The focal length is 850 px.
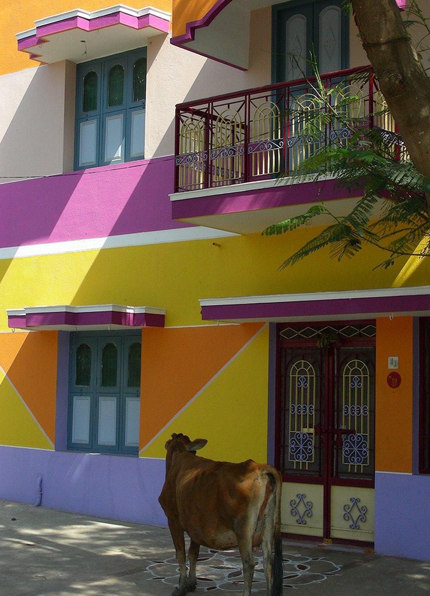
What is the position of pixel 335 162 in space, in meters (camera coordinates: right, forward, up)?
(1.02, 7.23, 1.15)

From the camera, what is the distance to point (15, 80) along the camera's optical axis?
1445cm

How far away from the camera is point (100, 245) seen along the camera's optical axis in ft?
42.6

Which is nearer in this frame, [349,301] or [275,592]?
[275,592]

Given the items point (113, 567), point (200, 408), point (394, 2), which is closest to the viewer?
point (394, 2)

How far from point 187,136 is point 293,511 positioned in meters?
4.99

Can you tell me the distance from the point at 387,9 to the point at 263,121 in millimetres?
5718

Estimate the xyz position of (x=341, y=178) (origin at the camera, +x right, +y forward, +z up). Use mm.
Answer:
(1056, 7109, 995)

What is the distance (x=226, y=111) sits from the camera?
11.7 m

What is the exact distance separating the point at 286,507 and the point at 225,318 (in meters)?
2.52

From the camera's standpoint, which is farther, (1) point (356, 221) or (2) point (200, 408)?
(2) point (200, 408)

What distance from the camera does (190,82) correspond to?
12320mm

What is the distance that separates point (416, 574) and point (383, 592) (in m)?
0.82

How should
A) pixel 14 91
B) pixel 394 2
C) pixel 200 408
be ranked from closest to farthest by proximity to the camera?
pixel 394 2 < pixel 200 408 < pixel 14 91

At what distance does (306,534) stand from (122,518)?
285cm

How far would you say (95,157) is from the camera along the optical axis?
13461mm

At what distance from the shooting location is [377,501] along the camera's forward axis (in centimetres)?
990

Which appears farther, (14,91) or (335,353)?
(14,91)

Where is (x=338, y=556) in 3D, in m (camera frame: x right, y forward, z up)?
(1.42, 9.80, -2.97)

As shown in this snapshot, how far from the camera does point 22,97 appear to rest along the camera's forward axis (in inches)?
563

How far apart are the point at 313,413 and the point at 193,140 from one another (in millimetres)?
3809

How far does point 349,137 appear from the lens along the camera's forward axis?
934 cm

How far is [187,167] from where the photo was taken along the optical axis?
11.1 m
